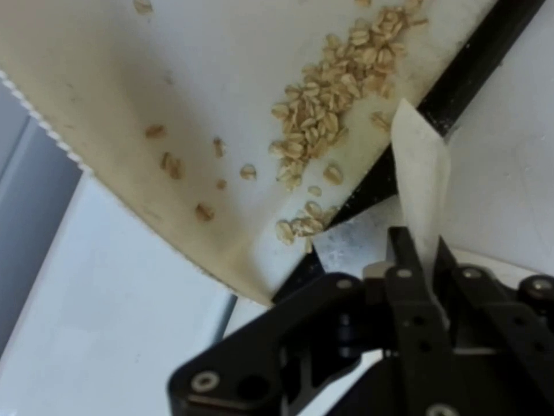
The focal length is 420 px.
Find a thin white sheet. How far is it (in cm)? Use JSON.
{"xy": [420, 165], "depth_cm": 16.0}
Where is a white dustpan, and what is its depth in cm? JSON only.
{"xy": [193, 63], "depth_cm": 19.6}
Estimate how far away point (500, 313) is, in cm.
10.0
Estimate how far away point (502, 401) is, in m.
0.08
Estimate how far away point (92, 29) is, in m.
0.19
